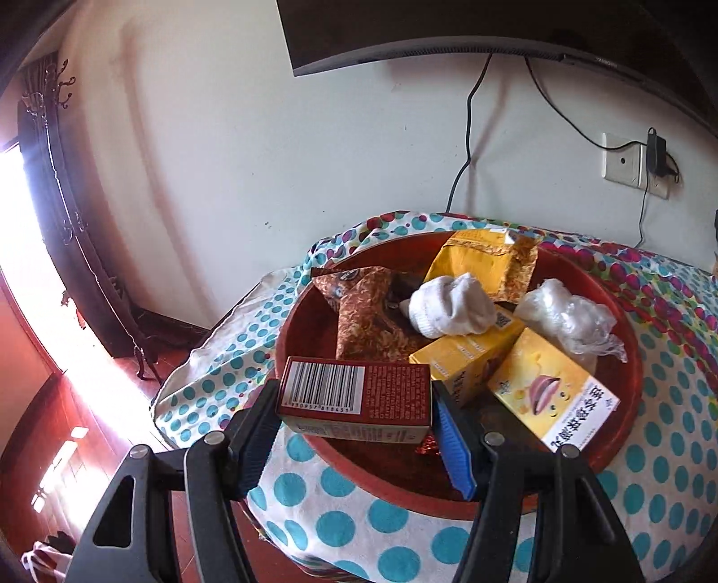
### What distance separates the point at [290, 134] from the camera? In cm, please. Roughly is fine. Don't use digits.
forty-nine centimetres

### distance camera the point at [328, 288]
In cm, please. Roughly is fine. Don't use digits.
twenty-four centimetres

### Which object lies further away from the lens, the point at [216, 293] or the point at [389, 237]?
the point at [216, 293]

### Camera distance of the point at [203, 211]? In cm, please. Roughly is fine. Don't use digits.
seventy-three centimetres

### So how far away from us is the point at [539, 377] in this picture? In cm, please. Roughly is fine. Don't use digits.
fifteen centimetres

